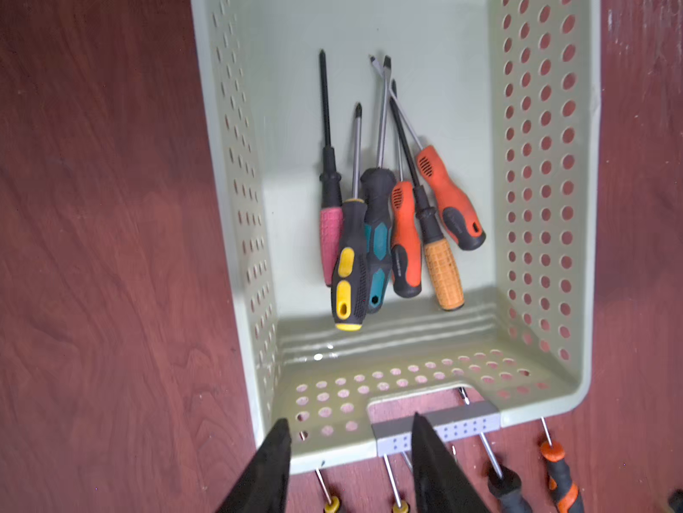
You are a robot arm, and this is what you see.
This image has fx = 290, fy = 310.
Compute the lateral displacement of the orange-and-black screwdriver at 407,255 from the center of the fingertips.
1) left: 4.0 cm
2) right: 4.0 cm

2

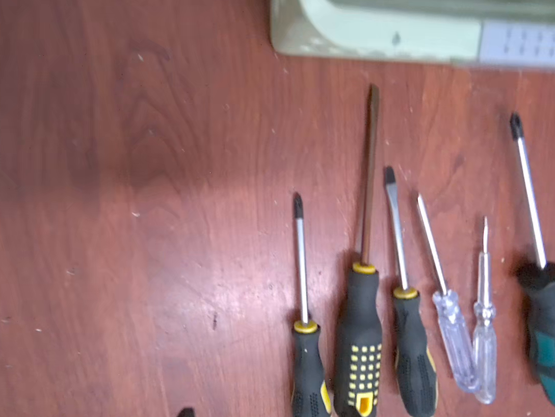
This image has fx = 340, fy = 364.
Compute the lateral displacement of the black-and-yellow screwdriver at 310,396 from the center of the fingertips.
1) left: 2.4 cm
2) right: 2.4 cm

2

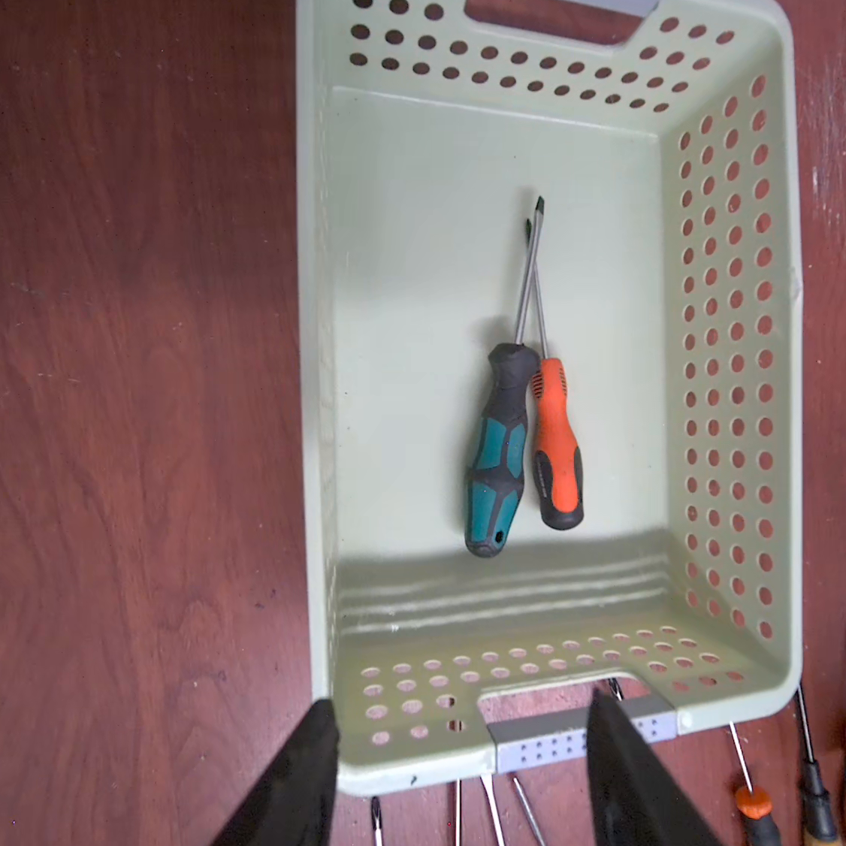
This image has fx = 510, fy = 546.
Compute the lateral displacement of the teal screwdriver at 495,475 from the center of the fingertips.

right: 1.3 cm

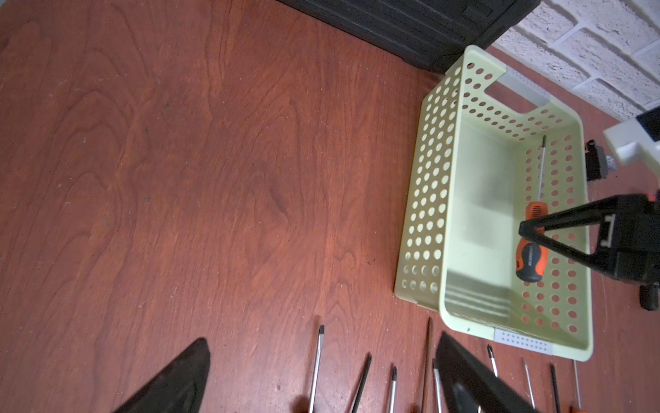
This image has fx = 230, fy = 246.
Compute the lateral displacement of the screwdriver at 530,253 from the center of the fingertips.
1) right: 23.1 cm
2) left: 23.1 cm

1

